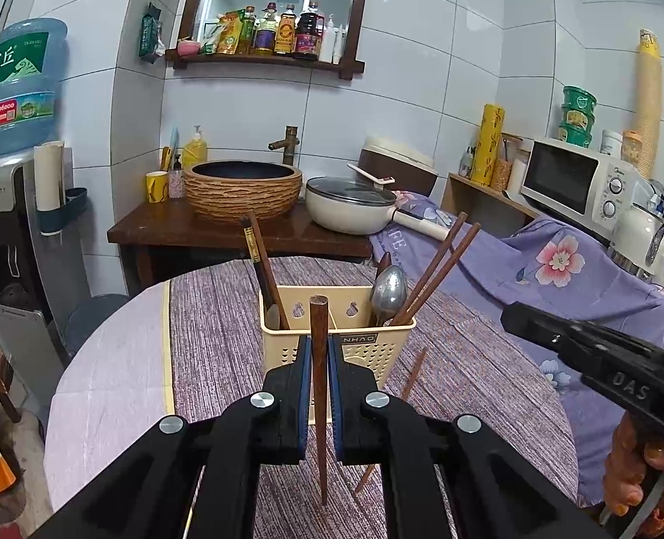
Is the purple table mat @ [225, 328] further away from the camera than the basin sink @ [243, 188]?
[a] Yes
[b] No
b

